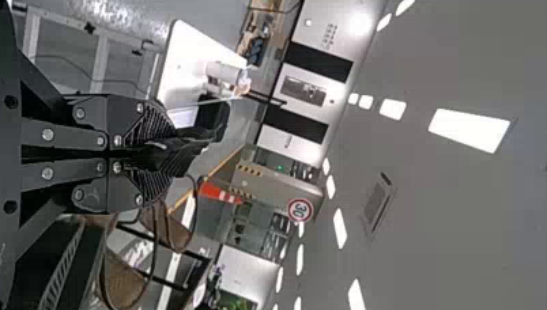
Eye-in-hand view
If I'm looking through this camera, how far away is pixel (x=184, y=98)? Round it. ~50 inches
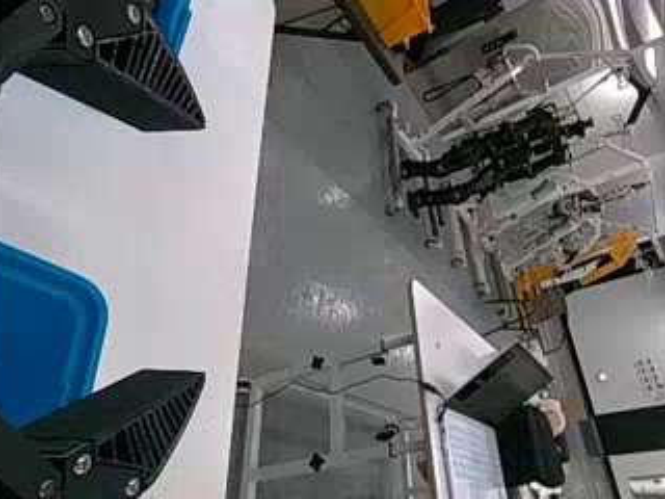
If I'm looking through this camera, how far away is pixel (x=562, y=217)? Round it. ~149 inches
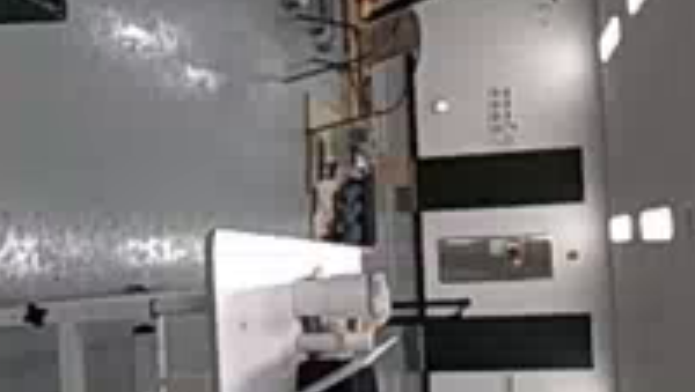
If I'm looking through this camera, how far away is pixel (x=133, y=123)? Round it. ~96 inches
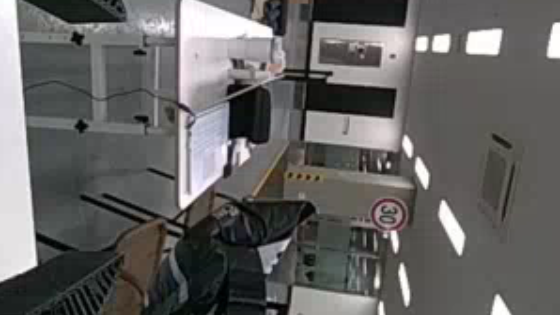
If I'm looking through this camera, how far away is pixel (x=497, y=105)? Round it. ~170 inches
